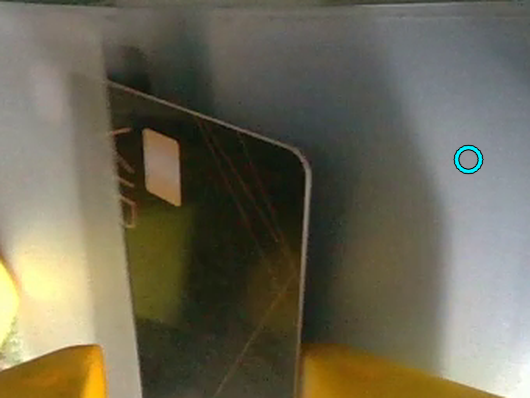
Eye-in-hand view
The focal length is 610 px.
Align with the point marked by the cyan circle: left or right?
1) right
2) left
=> 1
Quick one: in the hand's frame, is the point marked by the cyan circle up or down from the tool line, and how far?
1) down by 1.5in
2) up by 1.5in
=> 2
